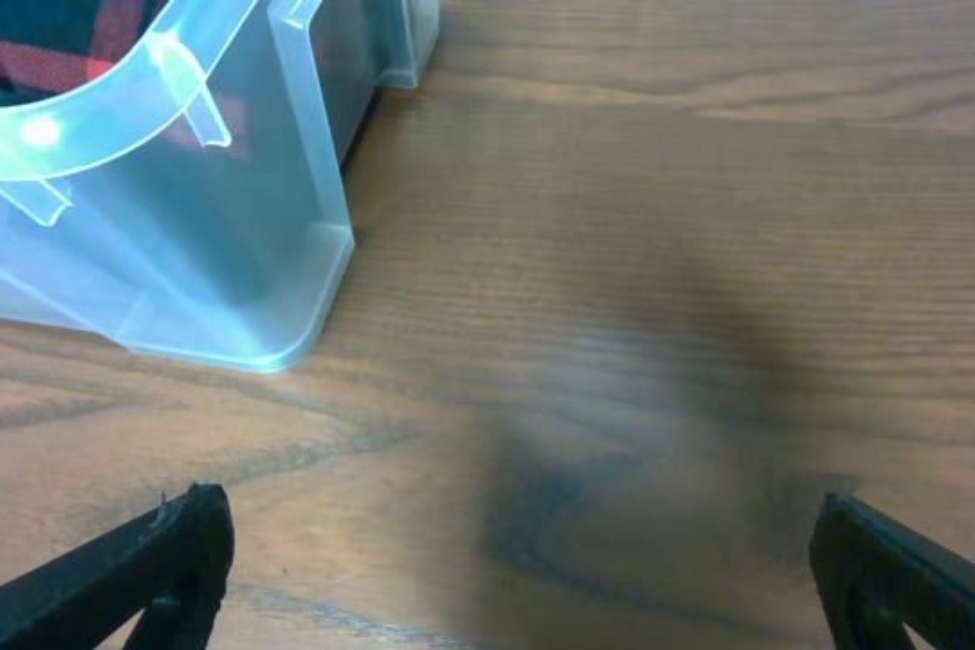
**The plaid garment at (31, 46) is on the left or the right of the end effector?**
Left

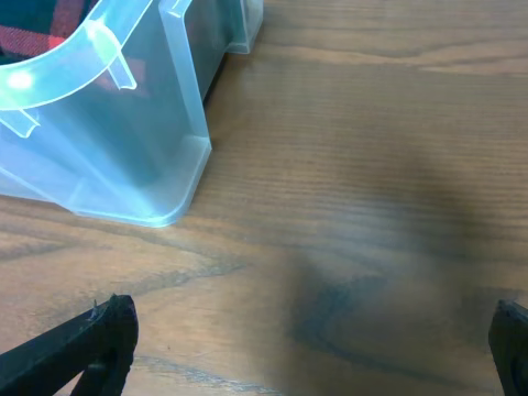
**The plaid garment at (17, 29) is on the left or the right of the end effector?**
Left

